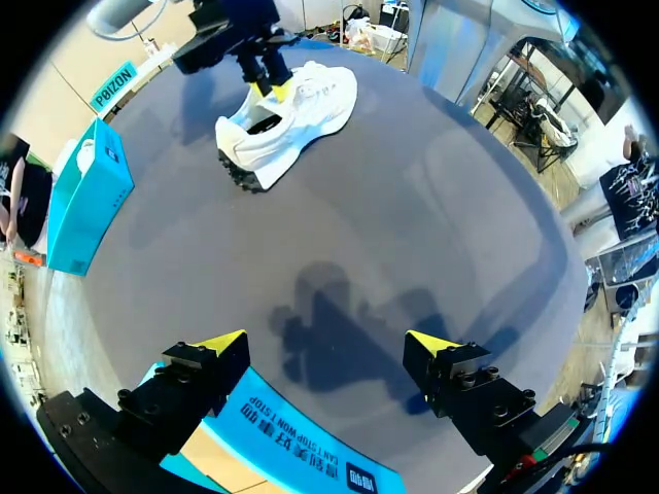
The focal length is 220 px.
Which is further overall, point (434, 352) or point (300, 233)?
point (300, 233)

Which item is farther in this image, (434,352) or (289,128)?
(289,128)

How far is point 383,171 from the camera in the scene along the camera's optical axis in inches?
12.21

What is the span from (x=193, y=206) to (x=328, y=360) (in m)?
0.318

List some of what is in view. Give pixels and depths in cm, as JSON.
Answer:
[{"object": "shoe", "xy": [300, 108], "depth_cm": 24.7}]

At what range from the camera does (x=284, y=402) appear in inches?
9.26

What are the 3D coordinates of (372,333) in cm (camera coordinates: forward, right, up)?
(26.1, 5.7, -10.5)

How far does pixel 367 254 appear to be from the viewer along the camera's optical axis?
0.931 feet

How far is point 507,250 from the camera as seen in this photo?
277 millimetres

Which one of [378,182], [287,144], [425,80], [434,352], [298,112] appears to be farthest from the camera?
[425,80]

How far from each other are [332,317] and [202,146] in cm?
38.9

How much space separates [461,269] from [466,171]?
0.586 feet

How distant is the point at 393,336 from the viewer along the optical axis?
0.852 ft

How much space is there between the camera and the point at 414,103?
34.6cm

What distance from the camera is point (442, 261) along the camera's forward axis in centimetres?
27.8

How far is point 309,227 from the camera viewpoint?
0.294m

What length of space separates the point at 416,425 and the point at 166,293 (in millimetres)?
441

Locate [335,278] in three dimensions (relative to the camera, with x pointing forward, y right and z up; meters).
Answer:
(0.278, 0.010, -0.034)
